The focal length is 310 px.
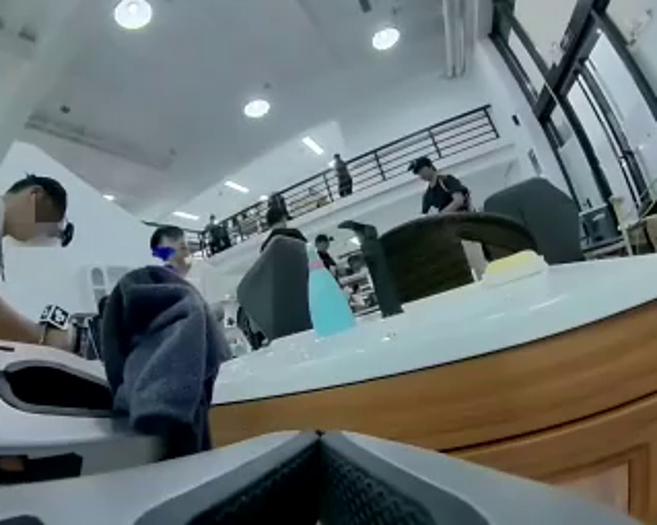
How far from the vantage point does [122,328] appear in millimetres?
139

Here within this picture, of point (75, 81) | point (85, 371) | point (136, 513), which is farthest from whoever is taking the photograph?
point (75, 81)

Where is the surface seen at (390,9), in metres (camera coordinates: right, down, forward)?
(0.981, -4.073, 4.250)

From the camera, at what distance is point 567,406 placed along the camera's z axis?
188 millimetres

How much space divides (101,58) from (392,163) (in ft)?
17.484

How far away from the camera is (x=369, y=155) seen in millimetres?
6216

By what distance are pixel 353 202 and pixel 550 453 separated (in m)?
6.255

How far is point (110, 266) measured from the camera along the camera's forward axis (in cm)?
363.1

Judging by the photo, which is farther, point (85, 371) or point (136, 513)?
point (85, 371)

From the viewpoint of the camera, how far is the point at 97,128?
463.6 centimetres

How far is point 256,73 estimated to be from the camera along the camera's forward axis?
4.863m

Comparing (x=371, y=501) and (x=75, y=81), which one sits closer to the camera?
(x=371, y=501)

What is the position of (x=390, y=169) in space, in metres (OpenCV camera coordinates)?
(1.226, -1.858, 6.078)

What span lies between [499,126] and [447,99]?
3.742 ft

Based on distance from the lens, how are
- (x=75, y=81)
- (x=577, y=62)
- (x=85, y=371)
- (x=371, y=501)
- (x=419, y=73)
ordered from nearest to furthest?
(x=371, y=501), (x=85, y=371), (x=577, y=62), (x=75, y=81), (x=419, y=73)

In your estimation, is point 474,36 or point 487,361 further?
point 474,36

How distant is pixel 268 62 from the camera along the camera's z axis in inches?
186.88

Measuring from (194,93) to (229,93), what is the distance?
613mm

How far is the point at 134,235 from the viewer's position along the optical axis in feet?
13.855

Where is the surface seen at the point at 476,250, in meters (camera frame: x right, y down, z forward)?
(0.380, -0.035, 0.759)

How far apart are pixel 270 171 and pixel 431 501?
698.2 centimetres

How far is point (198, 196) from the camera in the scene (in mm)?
6582

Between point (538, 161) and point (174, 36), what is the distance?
5833mm
